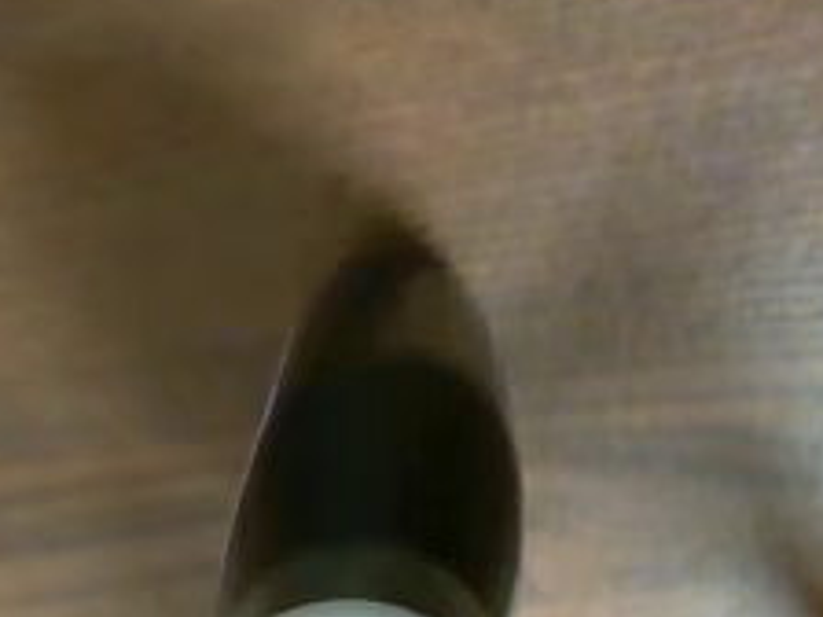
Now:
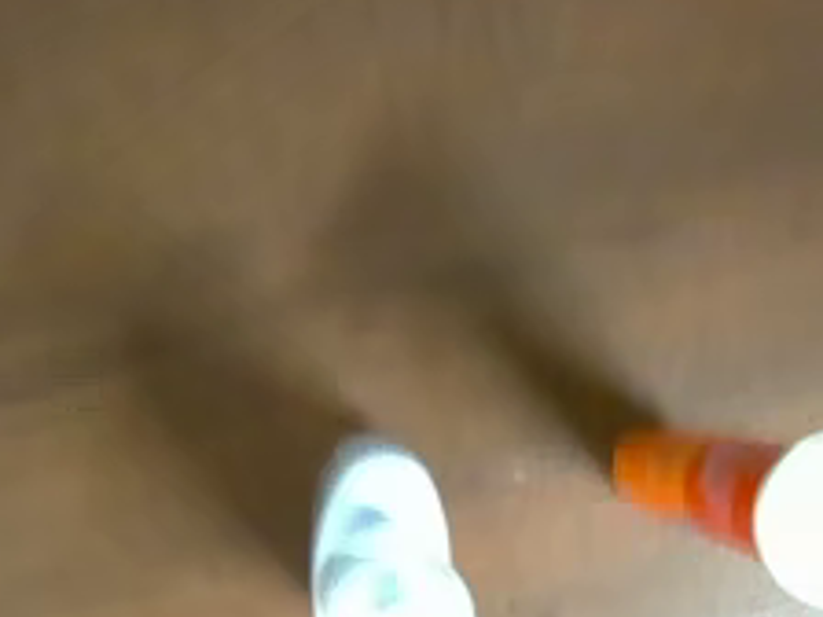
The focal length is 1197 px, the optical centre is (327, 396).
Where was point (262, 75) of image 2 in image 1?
[399, 32]
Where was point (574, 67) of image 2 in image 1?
out of view
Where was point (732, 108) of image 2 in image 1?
out of view
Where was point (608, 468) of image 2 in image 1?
out of view
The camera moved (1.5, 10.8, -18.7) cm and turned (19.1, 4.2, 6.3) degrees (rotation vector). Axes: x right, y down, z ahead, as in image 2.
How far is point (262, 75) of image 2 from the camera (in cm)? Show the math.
Match in image 1: (399, 32)
Lens distortion: small
Without the rotation = (399, 32) rotated by (-19.1, -4.2, -6.3) degrees = (292, 441)
Parallax in y = 441 − 75 = 366 px
Pixels from centre = 441 − 396 = 45 px
Depth = (focal length × move down − pixels from centre × move ahead) / parallax = (1197 × 10.8 − 45 × (-18.7)) / 366 = (12927.6 − (-841.5)) / 366 = 13769.1 / 366 = 37.6 cm
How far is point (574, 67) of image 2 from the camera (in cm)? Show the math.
Match in image 1: out of view, so can't triangulate
Depth ≈ 37.7 cm
